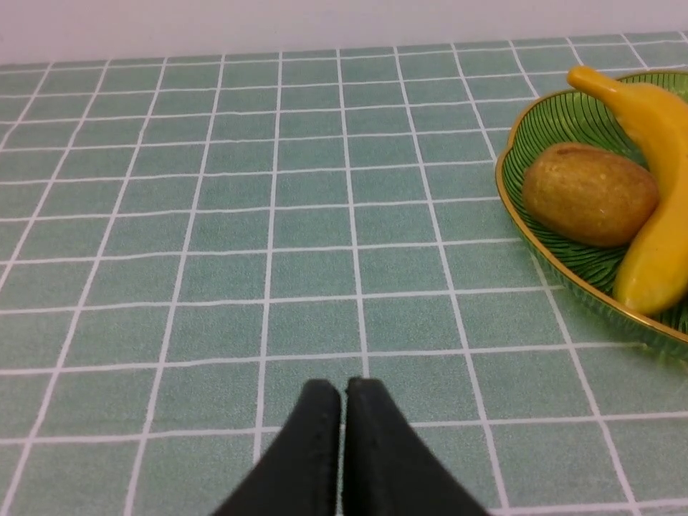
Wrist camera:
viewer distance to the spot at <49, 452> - 10.4 inches
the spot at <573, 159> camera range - 13.4 inches
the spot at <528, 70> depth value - 20.3 inches
